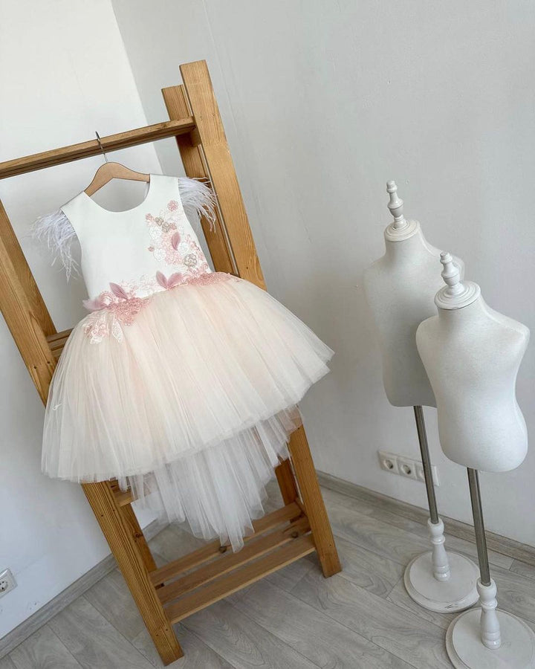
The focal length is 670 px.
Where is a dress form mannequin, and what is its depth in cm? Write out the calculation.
Pixel: (412, 386)
Endpoints: (391, 181), (444, 609)
Size in pixels = √((444 − 391)² + (609 − 181)²) = 431 px
Physical size ≈ 100.0 cm
Distance from the camera = focal length × physical size / size in pixels = 670 × 100.0 / 431 = 155.5 cm
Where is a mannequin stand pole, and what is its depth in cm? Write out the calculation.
Pixel: (438, 562)
Endpoints: (416, 406), (447, 611)
Size in pixels = √((447 − 416)² + (611 − 406)²) = 207 px
Physical size ≈ 57.4 cm
Distance from the camera = focal length × physical size / size in pixels = 670 × 57.4 / 207 = 185.8 cm
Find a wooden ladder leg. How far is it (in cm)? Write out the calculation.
Pixel: (250, 272)
Endpoints: (190, 64), (331, 573)
Size in pixels = √((331 − 190)² + (573 − 64)²) = 528 px
Physical size ≈ 131.6 cm
Distance from the camera = focal length × physical size / size in pixels = 670 × 131.6 / 528 = 167.0 cm
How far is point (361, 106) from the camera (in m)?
1.689
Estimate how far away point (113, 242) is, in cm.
163.6
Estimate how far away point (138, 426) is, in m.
1.498
